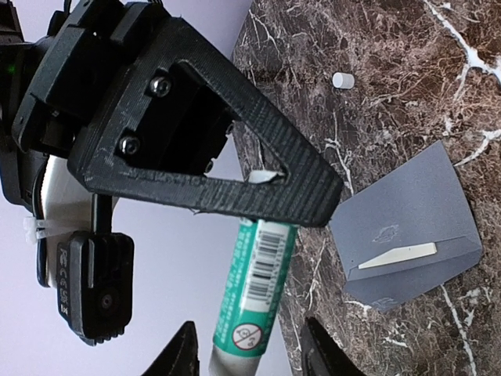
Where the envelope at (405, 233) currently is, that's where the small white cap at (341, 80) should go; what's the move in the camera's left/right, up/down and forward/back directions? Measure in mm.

Right 59 millimetres; down 181 millimetres; back 38 millimetres

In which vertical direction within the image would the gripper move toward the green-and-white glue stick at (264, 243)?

Up

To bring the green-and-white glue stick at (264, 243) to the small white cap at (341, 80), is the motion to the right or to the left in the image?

Right

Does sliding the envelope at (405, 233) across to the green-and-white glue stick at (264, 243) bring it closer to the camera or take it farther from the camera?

Closer

